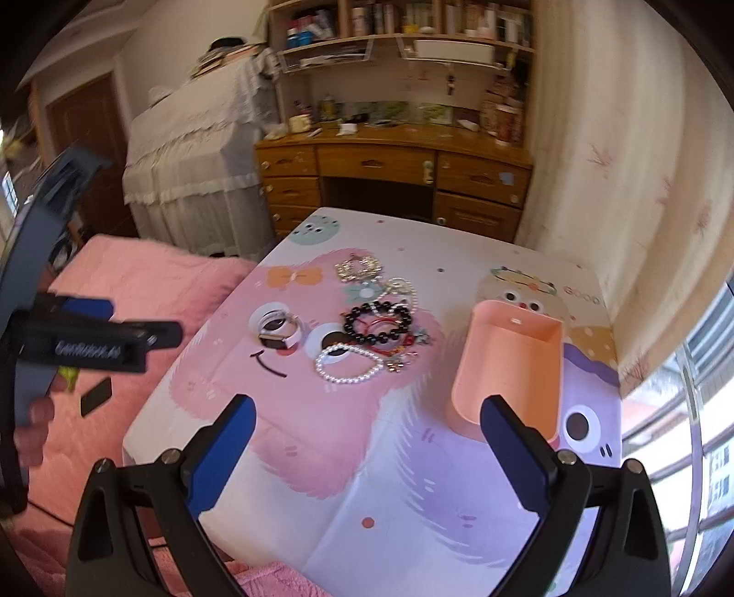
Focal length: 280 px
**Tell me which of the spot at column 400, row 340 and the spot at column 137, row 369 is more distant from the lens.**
the spot at column 400, row 340

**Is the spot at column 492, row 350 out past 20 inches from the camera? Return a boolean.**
false

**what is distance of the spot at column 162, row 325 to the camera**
5.5 inches

